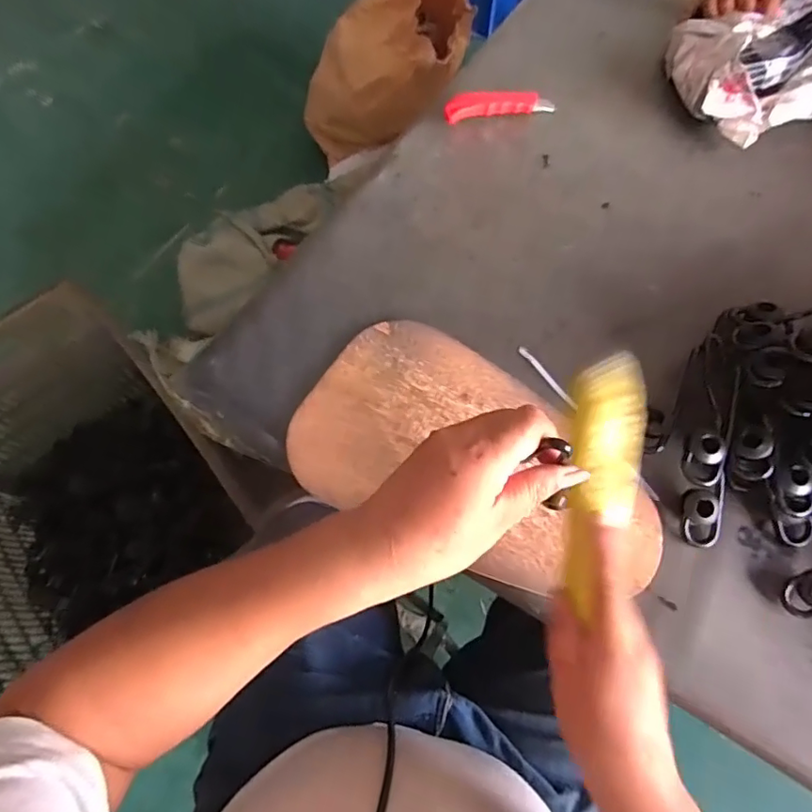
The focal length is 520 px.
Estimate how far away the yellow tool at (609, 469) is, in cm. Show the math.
Opposite edges: (600, 360), (588, 622)
Physical span across the line of sight ≈ 19.4 cm
Span in pixels = √((600 - 588)² + (622 - 360)²) = 262 px
Depth = focal length · physical span / span in pixels = 520 · 19.4 / 262 = 38.5 cm
